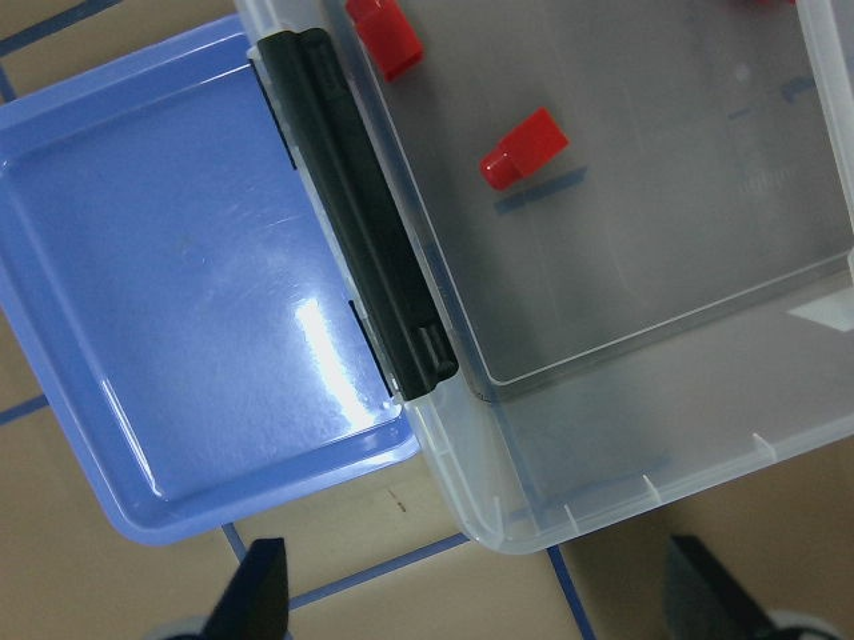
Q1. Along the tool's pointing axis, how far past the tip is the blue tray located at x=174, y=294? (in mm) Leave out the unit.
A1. 314

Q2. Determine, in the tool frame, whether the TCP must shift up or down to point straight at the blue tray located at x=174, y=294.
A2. up

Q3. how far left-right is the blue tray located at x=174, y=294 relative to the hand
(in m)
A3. left 0.207

